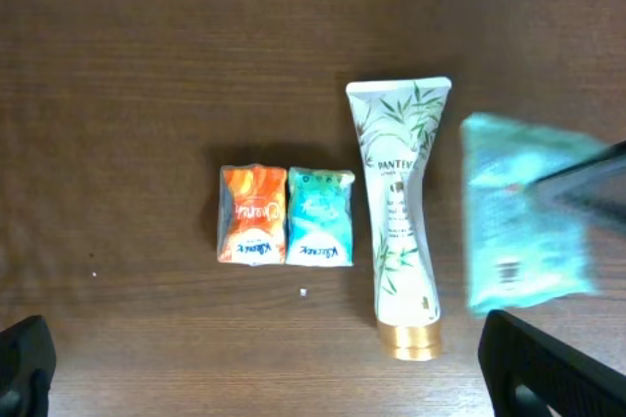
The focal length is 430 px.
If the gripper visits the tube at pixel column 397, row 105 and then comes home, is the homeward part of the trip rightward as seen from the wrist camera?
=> no
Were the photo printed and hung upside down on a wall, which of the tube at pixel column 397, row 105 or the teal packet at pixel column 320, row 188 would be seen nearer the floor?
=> the tube
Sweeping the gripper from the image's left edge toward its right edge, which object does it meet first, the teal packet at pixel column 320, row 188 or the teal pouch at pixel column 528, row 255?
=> the teal packet
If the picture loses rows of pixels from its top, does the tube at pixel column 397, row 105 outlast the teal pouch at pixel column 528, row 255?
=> no
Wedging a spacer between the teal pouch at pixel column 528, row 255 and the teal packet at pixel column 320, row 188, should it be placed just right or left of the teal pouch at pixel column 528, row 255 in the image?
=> left
